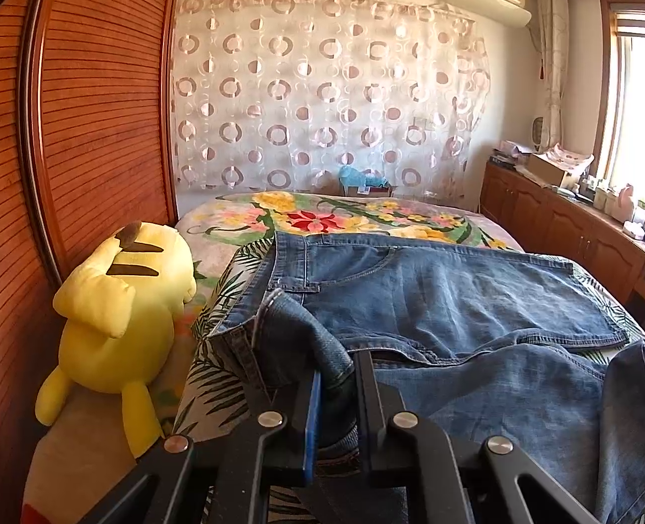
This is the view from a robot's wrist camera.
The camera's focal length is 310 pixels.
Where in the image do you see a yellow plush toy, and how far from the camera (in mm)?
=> x=116, y=310, 367 millimeters
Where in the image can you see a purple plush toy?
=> This image doesn't seem to have a purple plush toy in it.
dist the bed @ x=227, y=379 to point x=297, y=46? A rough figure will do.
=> 2034 millimeters
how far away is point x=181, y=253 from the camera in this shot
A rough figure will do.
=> 599 millimeters
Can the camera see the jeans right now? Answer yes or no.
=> yes
